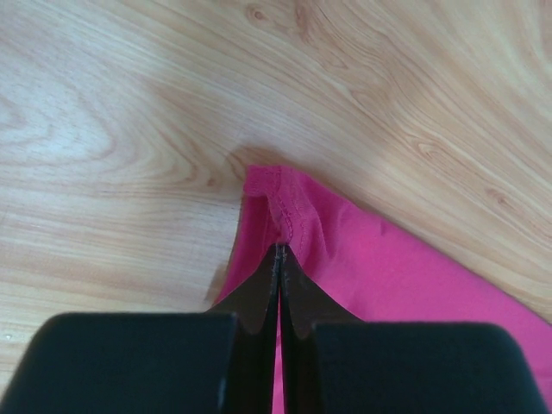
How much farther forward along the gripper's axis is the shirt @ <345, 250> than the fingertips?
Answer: 31mm
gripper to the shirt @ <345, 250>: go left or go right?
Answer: right
